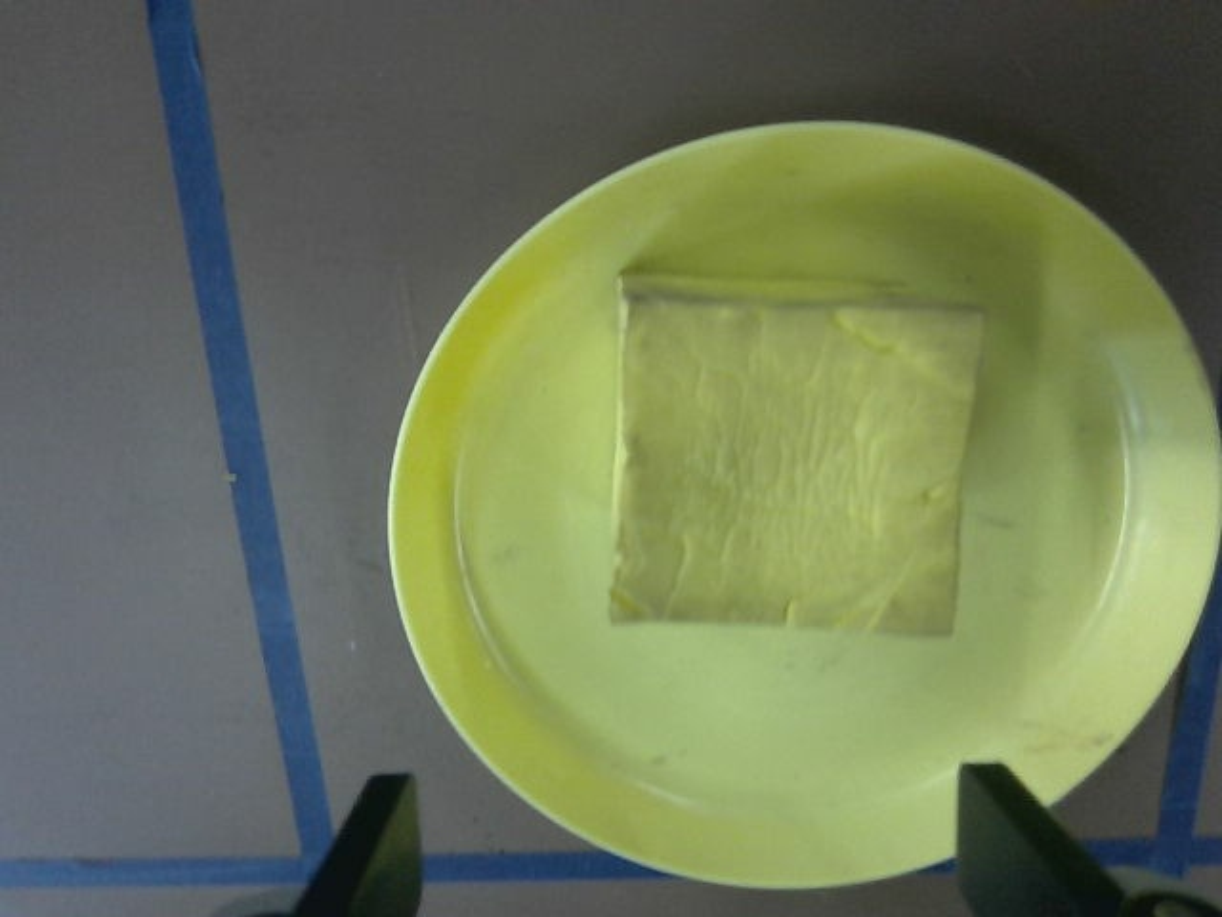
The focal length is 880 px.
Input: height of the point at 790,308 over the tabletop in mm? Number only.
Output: 17
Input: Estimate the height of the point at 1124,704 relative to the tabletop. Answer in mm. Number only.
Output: 18
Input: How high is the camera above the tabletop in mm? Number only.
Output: 206
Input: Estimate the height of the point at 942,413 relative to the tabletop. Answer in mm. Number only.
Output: 18
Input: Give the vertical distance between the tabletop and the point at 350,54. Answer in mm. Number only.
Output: 0
